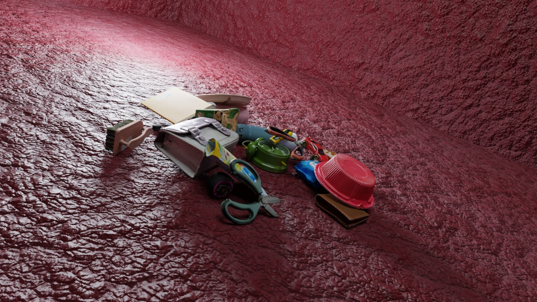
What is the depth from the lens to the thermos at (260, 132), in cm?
127.1
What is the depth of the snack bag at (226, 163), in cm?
92.2
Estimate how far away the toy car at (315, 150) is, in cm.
117.3
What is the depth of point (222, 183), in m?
0.861
